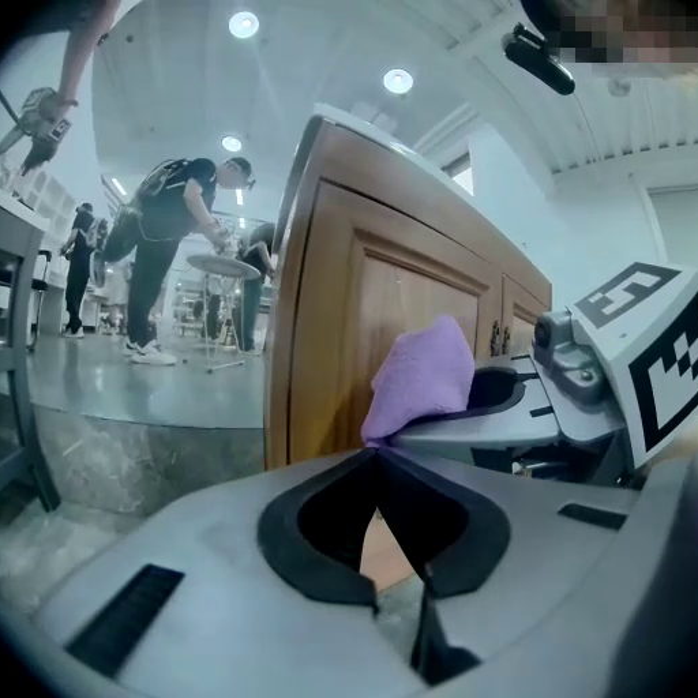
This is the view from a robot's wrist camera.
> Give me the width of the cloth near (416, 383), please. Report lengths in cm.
5.3 centimetres.
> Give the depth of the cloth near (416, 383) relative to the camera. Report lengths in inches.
4.8 inches.
